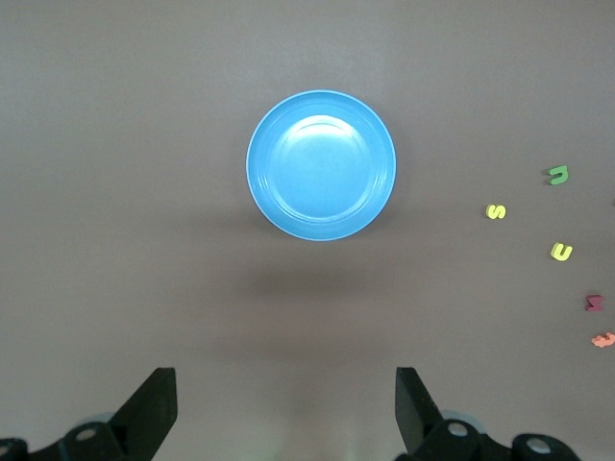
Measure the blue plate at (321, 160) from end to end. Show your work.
Actual size ~ 19.7 cm
Edge pixels: (320, 90), (320, 240)
Apparent size = 240 - 90 = 150 px
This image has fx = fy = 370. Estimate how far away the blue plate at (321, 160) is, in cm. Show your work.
Depth = focal length * actual size / apparent size = 370 * 19.7 / 150 = 48.6 cm
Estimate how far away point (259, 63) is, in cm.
48.4
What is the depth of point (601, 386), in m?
0.603
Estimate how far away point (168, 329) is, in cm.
57.7
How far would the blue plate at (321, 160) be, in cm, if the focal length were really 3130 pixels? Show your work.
Depth = focal length * actual size / apparent size = 3130 * 19.7 / 150 = 411.1 cm
